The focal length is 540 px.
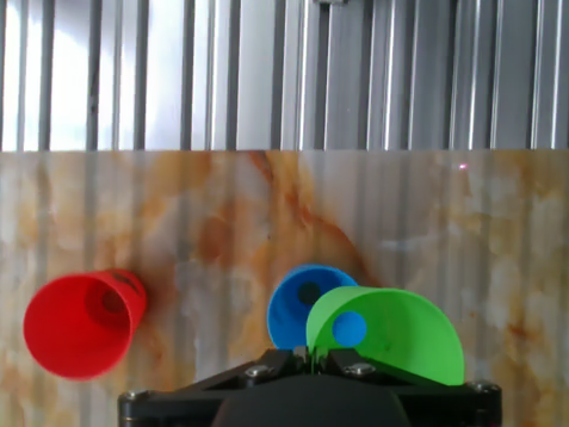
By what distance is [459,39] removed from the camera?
0.49 m

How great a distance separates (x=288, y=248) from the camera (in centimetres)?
49.0

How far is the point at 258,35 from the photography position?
19.02 inches

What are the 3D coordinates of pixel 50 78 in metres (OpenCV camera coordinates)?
(-0.201, -0.117, 0.480)

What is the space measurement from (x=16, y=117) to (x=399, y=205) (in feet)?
1.13

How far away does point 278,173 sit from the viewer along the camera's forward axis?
487 mm

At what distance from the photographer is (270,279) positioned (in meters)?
0.49

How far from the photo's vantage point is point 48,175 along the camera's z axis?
482 mm

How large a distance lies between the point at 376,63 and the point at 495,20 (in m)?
0.12

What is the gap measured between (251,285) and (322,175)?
0.12 meters

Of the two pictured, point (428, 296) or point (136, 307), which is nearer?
point (136, 307)

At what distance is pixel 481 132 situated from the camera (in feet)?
1.61

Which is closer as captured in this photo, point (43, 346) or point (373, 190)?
point (43, 346)

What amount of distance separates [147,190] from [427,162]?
0.25 m

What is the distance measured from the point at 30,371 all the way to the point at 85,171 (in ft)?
0.59

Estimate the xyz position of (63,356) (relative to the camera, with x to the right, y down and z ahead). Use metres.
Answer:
(-0.164, 0.106, 0.416)

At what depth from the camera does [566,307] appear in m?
0.50

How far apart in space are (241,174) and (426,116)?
7.01 inches

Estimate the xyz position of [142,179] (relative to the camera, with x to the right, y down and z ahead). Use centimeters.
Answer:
(-12.4, -3.0, 48.4)

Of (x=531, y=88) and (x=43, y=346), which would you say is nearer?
(x=43, y=346)

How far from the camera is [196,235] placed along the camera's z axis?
19.18 inches
